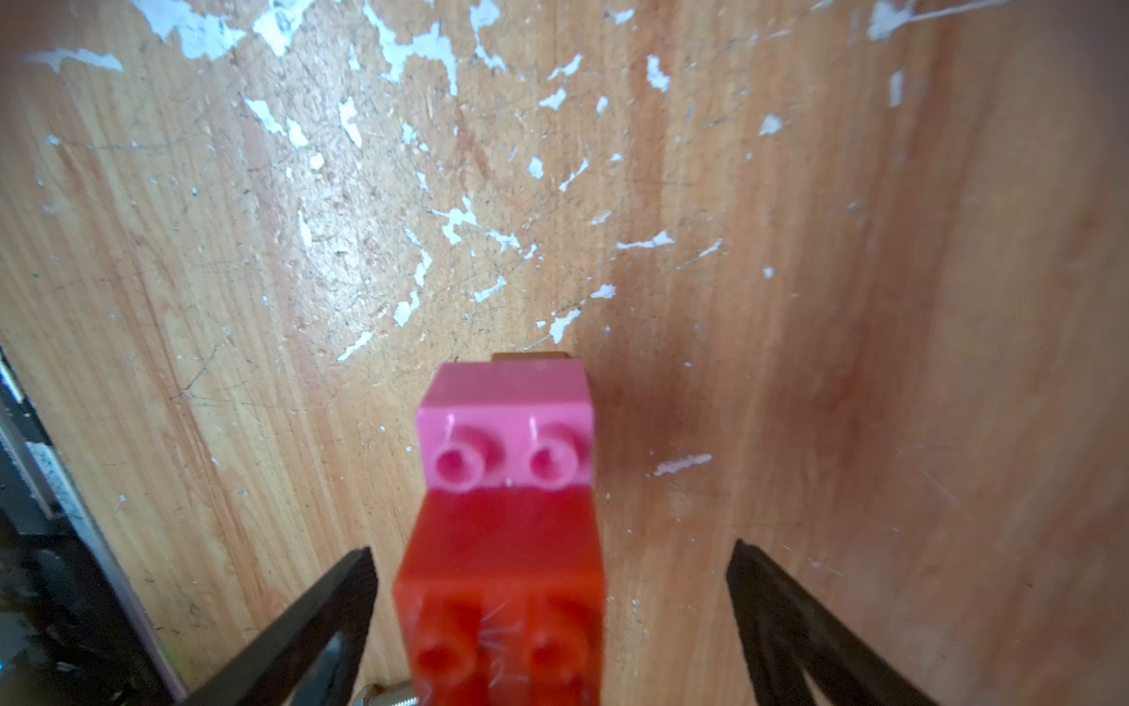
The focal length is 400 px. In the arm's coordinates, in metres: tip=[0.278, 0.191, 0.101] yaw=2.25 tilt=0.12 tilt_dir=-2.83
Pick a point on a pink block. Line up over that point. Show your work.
Pink block: pixel (503, 418)
Spot straight below the gripper: (547, 392)
Gap right in the picture ≈ -0.009 m
Gap up in the picture ≈ 0.045 m, ignoring height (the point only appears below the landing spot because of the viewpoint)
Picture right, in the arm's axes = (cos(yaw), sin(yaw)) = (cos(2.25), sin(2.25)) = (-0.628, 0.778)
Picture up, in the arm's axes = (-sin(yaw), cos(yaw)) = (-0.778, -0.628)
Move = gap right * picture right + gap up * picture up = -0.009 * (-0.628, 0.778) + 0.045 * (-0.778, -0.628) = (-0.029, -0.035) m
Goal = tip + move = (0.278, 0.191) + (-0.029, -0.035) = (0.249, 0.156) m
Length of the move = sqrt((-0.029)^2 + (-0.035)^2) = 0.045 m
Lined up to begin with (within 0.02 m)? 0.045 >= 0.02, so no
